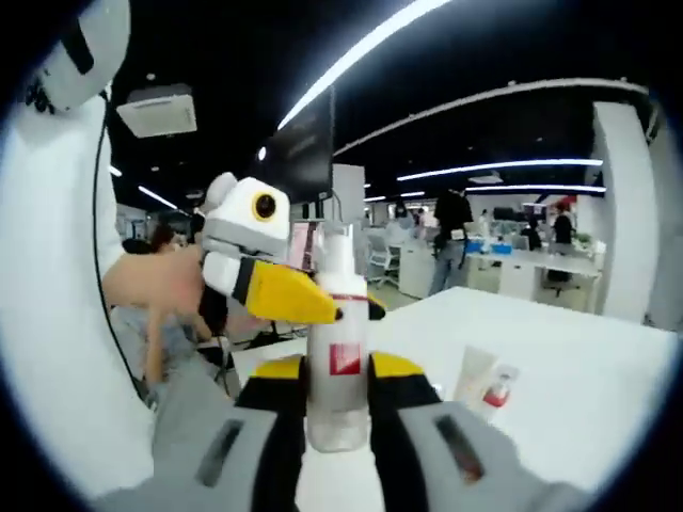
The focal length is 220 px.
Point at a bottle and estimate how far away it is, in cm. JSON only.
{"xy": [337, 347], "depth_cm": 10.0}
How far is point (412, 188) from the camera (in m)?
5.590
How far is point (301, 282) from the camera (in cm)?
9.9
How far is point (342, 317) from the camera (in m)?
0.093
